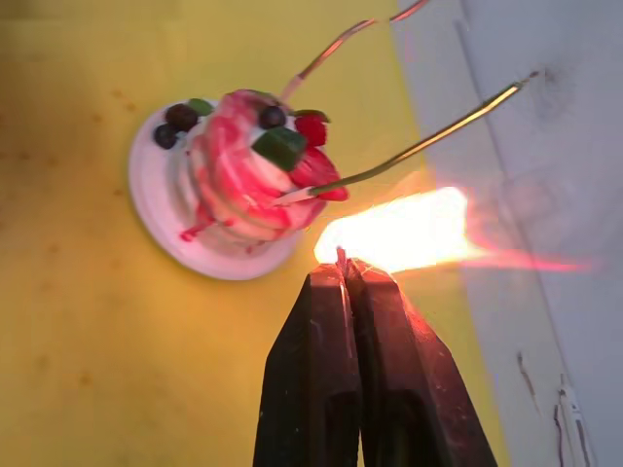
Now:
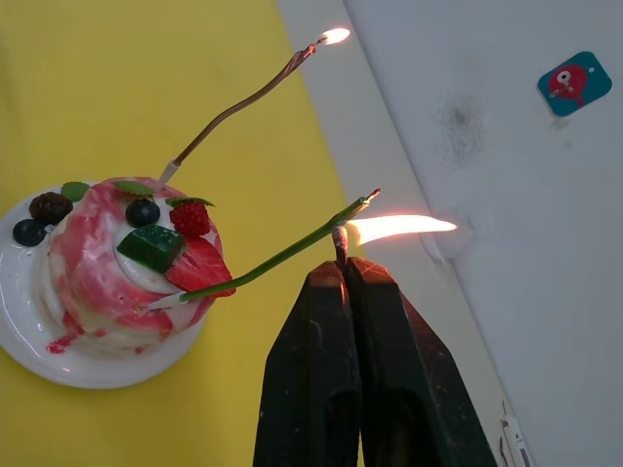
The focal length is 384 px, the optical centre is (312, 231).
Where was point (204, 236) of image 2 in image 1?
[320, 148]
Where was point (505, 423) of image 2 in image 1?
[562, 392]
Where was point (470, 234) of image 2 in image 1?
[544, 201]
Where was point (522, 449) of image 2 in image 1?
[577, 421]
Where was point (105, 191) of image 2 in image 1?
[239, 98]
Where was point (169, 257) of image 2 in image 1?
[294, 158]
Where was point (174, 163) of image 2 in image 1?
[299, 77]
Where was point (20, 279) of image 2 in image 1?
[159, 175]
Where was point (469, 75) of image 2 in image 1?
[565, 29]
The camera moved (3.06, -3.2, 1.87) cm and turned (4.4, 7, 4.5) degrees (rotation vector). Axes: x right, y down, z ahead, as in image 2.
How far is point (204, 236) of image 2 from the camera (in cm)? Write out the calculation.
Match in image 1: (320, 148)
Lens distortion: small
Without the rotation = (320, 148) rotated by (-4.4, -7, -4.5) degrees = (268, 180)
Shift in x = 268 - 204 = 64 px
Pixels from centre = 268 - 312 = -44 px
Depth = (focal length * move right - pixels from centre * move ahead) / shift = (384 * 3.06 - (-44) * 1.87) / 64 = (1175.04 - (-82.28)) / 64 = 1257.32 / 64 = 19.6 cm
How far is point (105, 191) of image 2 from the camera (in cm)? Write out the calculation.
Match in image 1: (239, 98)
Lens distortion: small
Without the rotation = (239, 98) rotated by (-4.4, -7, -4.5) degrees = (182, 134)
Shift in x = 182 - 105 = 77 px
Pixels from centre = 182 - 312 = -130 px
Depth = (focal length * move right - pixels from centre * move ahead) / shift = (384 * 3.06 - (-130) * 1.87) / 77 = (1175.04 - (-243.1)) / 77 = 1418.14 / 77 = 18.4 cm
